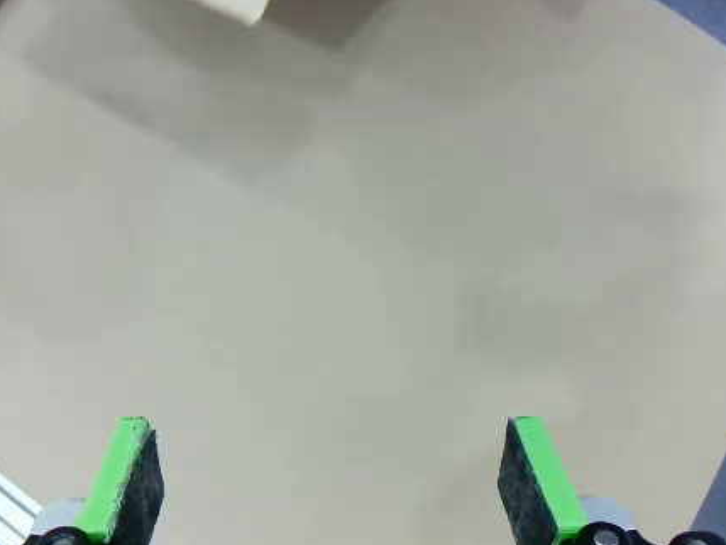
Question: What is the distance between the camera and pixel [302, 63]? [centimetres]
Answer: ~44.0 cm

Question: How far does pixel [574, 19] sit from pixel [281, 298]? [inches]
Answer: ~12.5 in

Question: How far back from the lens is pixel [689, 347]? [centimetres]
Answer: ~40.6 cm

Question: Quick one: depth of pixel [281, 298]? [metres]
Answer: ~0.412 m

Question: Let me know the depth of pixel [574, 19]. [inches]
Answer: ~17.6 in

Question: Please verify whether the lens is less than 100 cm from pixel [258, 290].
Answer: yes

